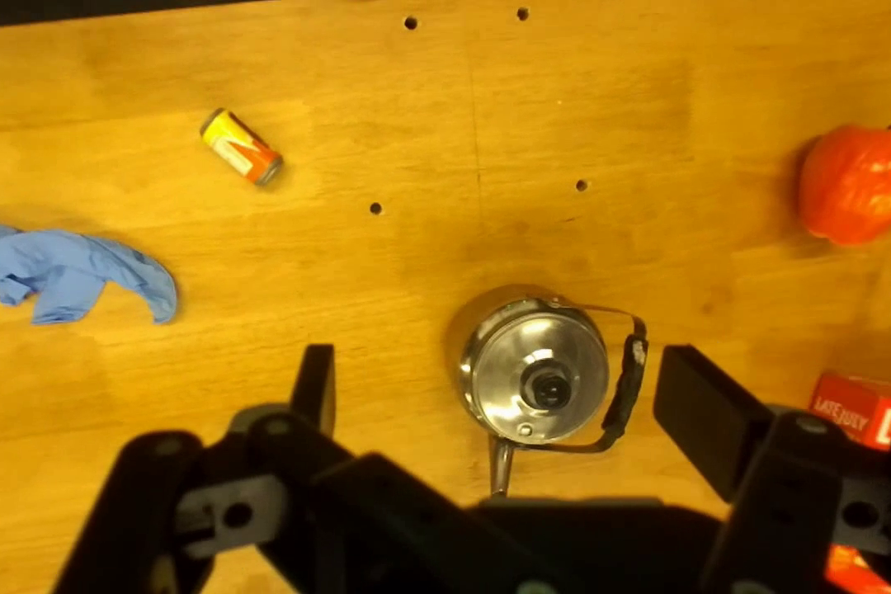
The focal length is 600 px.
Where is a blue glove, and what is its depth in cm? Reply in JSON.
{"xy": [54, 262], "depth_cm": 43.5}
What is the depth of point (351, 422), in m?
0.497
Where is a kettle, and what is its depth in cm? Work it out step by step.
Location: (524, 341)
Opposite edges: (463, 404), (647, 342)
Apparent span = √((647 − 463)² + (404 − 342)²) = 194 px
Actual span ≈ 14.1 cm
Distance from the camera = focal length × actual span / apparent span = 600 × 14.1 / 194 = 43.6 cm
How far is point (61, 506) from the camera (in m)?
0.494
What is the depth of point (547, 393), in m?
0.406
